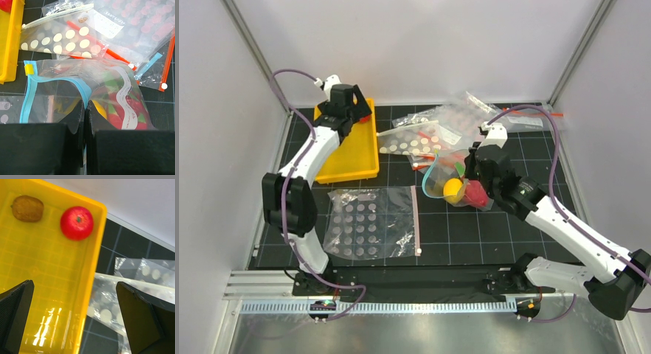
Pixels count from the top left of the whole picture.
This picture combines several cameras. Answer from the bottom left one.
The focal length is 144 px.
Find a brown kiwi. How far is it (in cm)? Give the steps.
Position in the image: (27, 208)
Endpoints: (23, 221), (31, 196)
Size in the image = √((31 - 23)² + (221 - 196)²) = 26 px
Physical size ≈ 5.6 cm
Distance from the camera = focal length × physical size / size in the image = 144 × 5.6 / 26 = 31.0 cm
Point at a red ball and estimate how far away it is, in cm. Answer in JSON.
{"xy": [77, 222], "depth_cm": 29.8}
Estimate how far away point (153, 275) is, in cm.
39.9
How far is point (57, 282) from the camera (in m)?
0.337
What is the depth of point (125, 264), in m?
0.384
